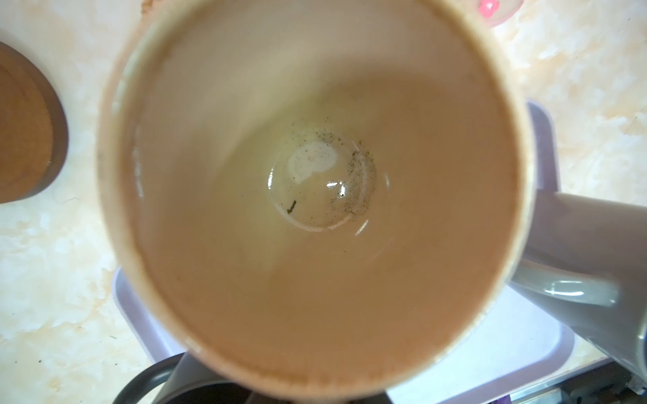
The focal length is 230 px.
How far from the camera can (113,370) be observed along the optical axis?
0.689ft

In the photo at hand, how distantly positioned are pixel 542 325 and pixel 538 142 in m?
0.181

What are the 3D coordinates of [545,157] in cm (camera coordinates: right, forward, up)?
(19.7, 19.7, 3.2)

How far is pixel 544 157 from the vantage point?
0.646 ft

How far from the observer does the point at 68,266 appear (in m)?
0.189

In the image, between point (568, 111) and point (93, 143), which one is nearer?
point (93, 143)

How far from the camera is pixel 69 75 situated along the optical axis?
0.163 m

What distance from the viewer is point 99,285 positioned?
19.4cm

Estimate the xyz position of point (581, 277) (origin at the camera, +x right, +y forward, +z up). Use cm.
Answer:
(12.6, 10.9, -3.6)

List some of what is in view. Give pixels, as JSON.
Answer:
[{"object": "beige cup", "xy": [315, 175]}]

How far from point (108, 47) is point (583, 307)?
12.93 inches

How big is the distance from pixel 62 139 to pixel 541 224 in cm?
34.4

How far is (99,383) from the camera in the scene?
0.211 metres

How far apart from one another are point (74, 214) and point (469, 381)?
1.322ft

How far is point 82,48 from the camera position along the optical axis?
0.526 ft

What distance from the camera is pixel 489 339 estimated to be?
0.772 feet

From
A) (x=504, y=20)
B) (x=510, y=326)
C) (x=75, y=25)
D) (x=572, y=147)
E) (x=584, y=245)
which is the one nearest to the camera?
(x=584, y=245)

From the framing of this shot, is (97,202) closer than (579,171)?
Yes
